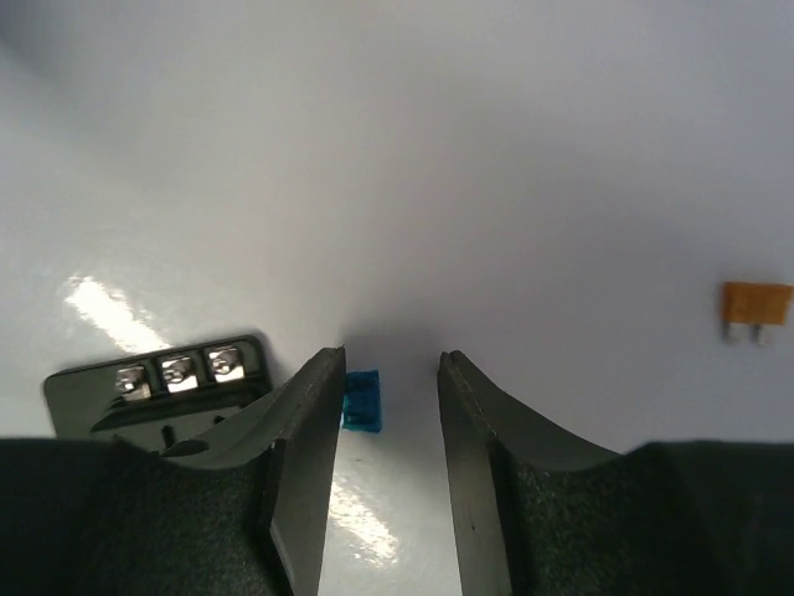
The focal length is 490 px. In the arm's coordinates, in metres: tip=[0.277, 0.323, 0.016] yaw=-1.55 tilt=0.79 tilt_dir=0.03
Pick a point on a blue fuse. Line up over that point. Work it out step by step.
Blue fuse: at (361, 401)
Where the gripper would land: (382, 357)
Offset right in the picture ~ -0.006 m
Offset up in the picture ~ -0.013 m
Picture right, in the arm's axes = (cos(yaw), sin(yaw)) = (cos(-1.55), sin(-1.55)) = (0.021, -1.000)
Picture up, in the arm's axes = (-sin(yaw), cos(yaw)) = (1.000, 0.021)
Move = offset right * picture right + offset up * picture up = -0.006 * (0.021, -1.000) + (-0.013) * (1.000, 0.021) = (-0.013, 0.006) m
New position = tip + move = (0.277, 0.323) + (-0.013, 0.006) = (0.264, 0.329) m
Length of the move = sqrt((-0.013)**2 + 0.006**2) = 0.014 m
Already lined up (within 0.02 m)? 0.014 < 0.02, so yes
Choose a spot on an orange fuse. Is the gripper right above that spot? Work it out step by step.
Orange fuse: at (757, 304)
Where the gripper would land: (382, 357)
Offset right in the picture ~ 0.114 m
Offset up in the picture ~ 0.017 m
Picture right, in the arm's axes = (cos(yaw), sin(yaw)) = (cos(-1.55), sin(-1.55)) = (0.021, -1.000)
Picture up, in the arm's axes = (-sin(yaw), cos(yaw)) = (1.000, 0.021)
Move = offset right * picture right + offset up * picture up = 0.114 * (0.021, -1.000) + 0.017 * (1.000, 0.021) = (0.019, -0.114) m
New position = tip + move = (0.277, 0.323) + (0.019, -0.114) = (0.296, 0.209) m
Length of the move = sqrt(0.019**2 + (-0.114)**2) = 0.116 m
Lined up (within 0.02 m)? 0.116 >= 0.02, so no
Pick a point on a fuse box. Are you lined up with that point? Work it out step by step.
Fuse box: at (161, 379)
Where the gripper would land: (382, 357)
Offset right in the picture ~ -0.068 m
Offset up in the picture ~ -0.006 m
Picture right, in the arm's axes = (cos(yaw), sin(yaw)) = (cos(-1.55), sin(-1.55)) = (0.021, -1.000)
Picture up, in the arm's axes = (-sin(yaw), cos(yaw)) = (1.000, 0.021)
Move = offset right * picture right + offset up * picture up = -0.068 * (0.021, -1.000) + (-0.006) * (1.000, 0.021) = (-0.007, 0.068) m
New position = tip + move = (0.277, 0.323) + (-0.007, 0.068) = (0.270, 0.391) m
Length of the move = sqrt((-0.007)**2 + 0.068**2) = 0.068 m
Lined up (within 0.02 m)? 0.068 >= 0.02, so no
